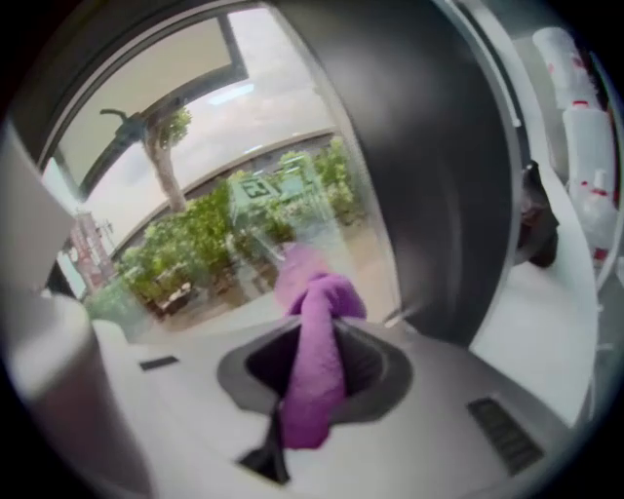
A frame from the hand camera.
**Question:** Check: pixel 283,339 nearer than 13 centimeters to camera? Write 1 for yes and 0 for no.
**Answer:** 1

**Question:** Quick one: depth of the cloth at 315,350? I need it in centimetres.
**Answer:** 8.3 centimeters

**Question:** I'd like the distance from the camera to pixel 299,331. I need it in centimetres.
**Answer:** 9.3 centimeters

**Question:** What's the depth to pixel 360,349? I need it in centimetres.
**Answer:** 7.0 centimeters

**Question:** How far back from the lens is pixel 307,328? I need it in centimetres.
**Answer:** 9.4 centimeters

